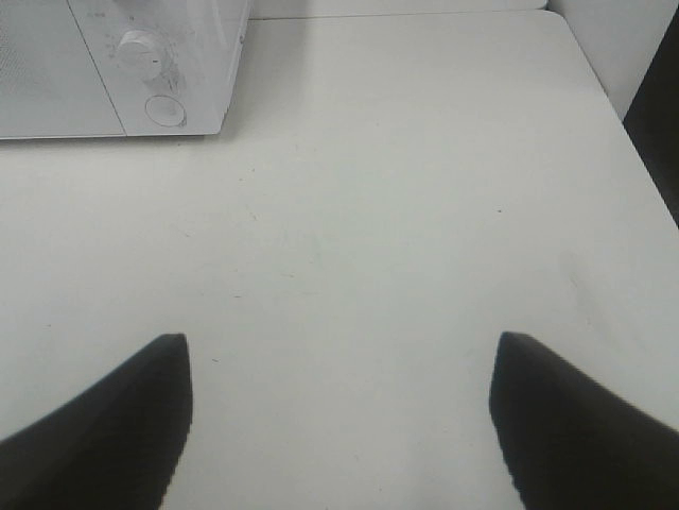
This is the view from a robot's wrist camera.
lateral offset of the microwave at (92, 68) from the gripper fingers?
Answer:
Left: 8.1 inches.
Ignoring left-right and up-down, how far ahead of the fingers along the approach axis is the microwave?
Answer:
~15.3 inches.
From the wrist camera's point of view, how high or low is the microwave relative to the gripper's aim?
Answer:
Up: 1.6 inches.
